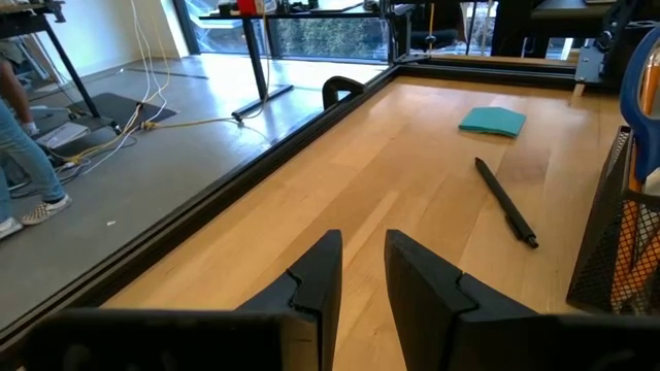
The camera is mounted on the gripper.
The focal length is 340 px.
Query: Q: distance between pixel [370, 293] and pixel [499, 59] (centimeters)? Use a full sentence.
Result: Taking depth into account, pixel [370, 293] and pixel [499, 59] are 61.7 cm apart.
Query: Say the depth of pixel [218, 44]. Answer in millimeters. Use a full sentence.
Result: Seen from the camera, pixel [218, 44] lies at a depth of 4311 mm.
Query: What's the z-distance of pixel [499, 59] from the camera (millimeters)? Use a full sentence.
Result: Pixel [499, 59] sits 670 mm from the camera.
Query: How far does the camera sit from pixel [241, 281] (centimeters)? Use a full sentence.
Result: Seen from the camera, pixel [241, 281] lies at a depth of 28.2 cm.
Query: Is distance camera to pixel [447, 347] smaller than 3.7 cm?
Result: Nope.
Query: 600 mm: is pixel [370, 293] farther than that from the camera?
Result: Nope.
